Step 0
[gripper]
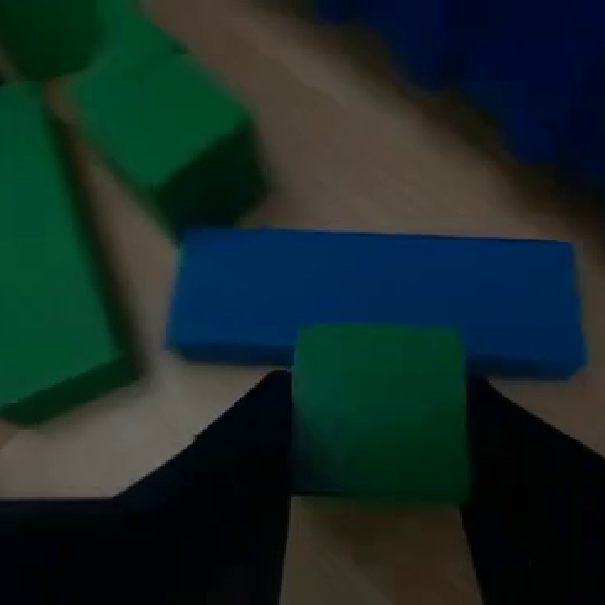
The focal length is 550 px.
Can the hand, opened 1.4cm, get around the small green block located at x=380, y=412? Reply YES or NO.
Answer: NO
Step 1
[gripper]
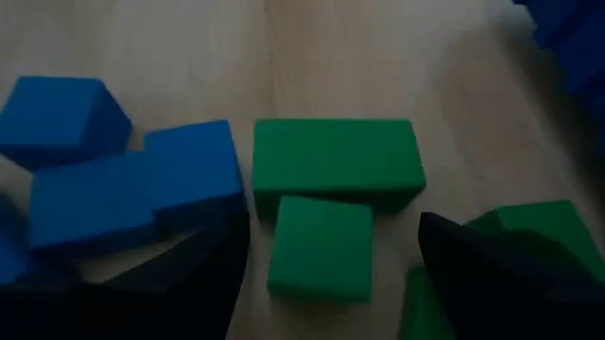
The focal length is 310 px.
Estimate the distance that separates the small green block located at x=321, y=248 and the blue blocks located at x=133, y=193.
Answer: 6.4cm
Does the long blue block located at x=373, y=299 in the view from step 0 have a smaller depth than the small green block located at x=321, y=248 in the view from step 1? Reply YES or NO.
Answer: NO
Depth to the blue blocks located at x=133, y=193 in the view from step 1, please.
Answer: 10.1cm
